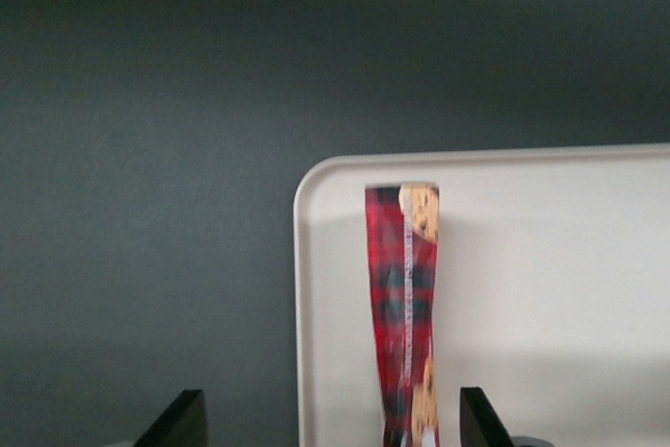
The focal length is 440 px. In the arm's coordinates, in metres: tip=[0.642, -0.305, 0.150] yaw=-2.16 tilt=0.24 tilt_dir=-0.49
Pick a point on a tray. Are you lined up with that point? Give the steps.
Tray: pixel (559, 313)
Going straight down, the gripper lands at: (348, 341)
Gap right in the image ≈ 0.147 m
Gap up in the image ≈ 0.018 m
Image right, in the arm's axes = (cos(yaw), sin(yaw)) = (cos(-2.16), sin(-2.16)) = (-0.556, -0.831)
Image up, in the arm's axes = (-sin(yaw), cos(yaw)) = (0.831, -0.556)
Move = gap right × image right + gap up × image up = 0.147 × (-0.556, -0.831) + 0.018 × (0.831, -0.556) = (-0.067, -0.132) m
Target = tip + move = (0.642, -0.305) + (-0.067, -0.132) = (0.575, -0.437) m
Distance to move = √((-0.067)² + (-0.132)²) = 0.148 m
Lined up (within 0.02 m)? 0.148 ≥ 0.02, so no
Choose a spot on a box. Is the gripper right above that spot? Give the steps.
Box: pixel (405, 335)
Going straight down, the gripper lands at: (348, 341)
Gap right in the image ≈ 0.033 m
Gap up in the image ≈ 0.014 m
Image right, in the arm's axes = (cos(yaw), sin(yaw)) = (cos(-2.16), sin(-2.16)) = (-0.556, -0.831)
Image up, in the arm's axes = (-sin(yaw), cos(yaw)) = (0.831, -0.556)
Move = gap right × image right + gap up × image up = 0.033 × (-0.556, -0.831) + 0.014 × (0.831, -0.556) = (-0.007, -0.035) m
Target = tip + move = (0.642, -0.305) + (-0.007, -0.035) = (0.635, -0.340) m
Distance to move = √((-0.007)² + (-0.035)²) = 0.036 m
Lined up (within 0.02 m)? 0.036 ≥ 0.02, so no
